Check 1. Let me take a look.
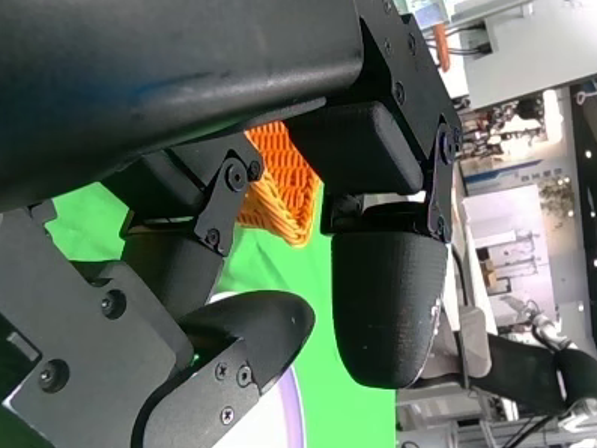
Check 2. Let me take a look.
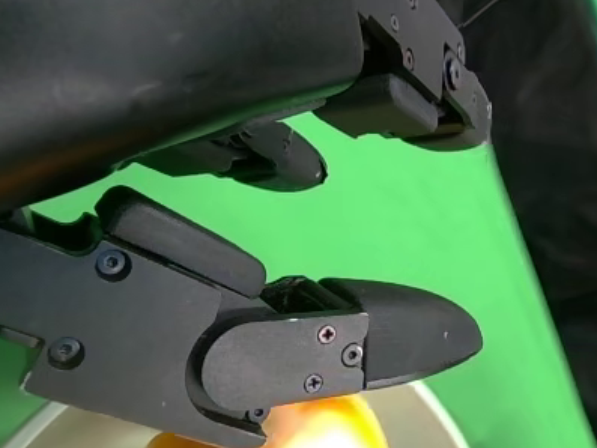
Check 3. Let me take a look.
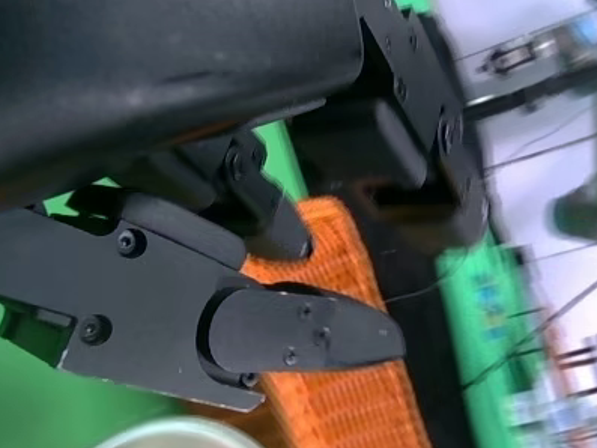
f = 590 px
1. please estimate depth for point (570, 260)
~175 cm
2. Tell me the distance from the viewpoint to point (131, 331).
~9 cm
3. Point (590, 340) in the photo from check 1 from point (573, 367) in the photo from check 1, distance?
~343 cm
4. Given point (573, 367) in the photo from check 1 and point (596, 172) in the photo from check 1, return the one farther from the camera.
point (596, 172) in the photo from check 1
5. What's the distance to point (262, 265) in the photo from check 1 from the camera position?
~53 cm
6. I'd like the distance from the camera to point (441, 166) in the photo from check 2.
~46 cm
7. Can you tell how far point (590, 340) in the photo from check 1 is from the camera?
~499 cm
